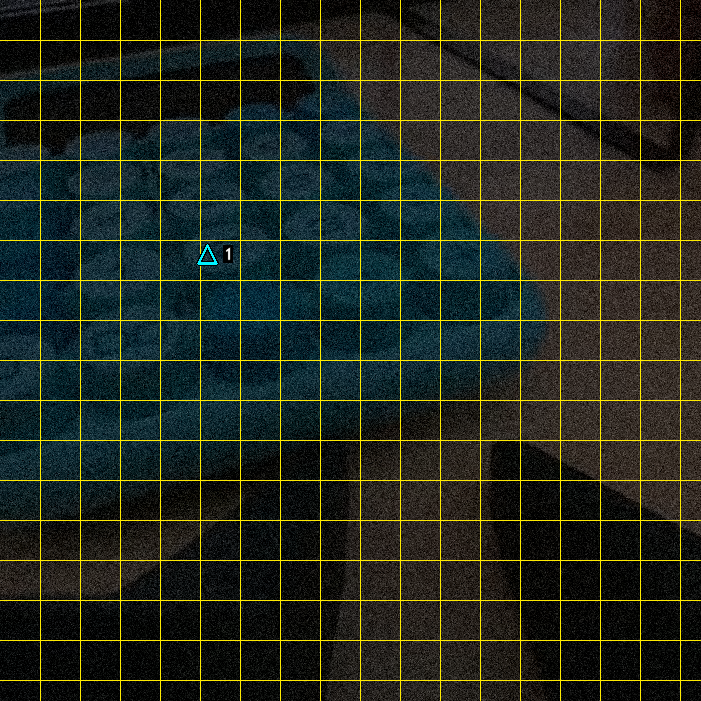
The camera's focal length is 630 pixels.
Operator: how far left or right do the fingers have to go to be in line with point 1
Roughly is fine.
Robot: Left: 0.04 meters
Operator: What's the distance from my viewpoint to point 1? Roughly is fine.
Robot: 0.11 meters
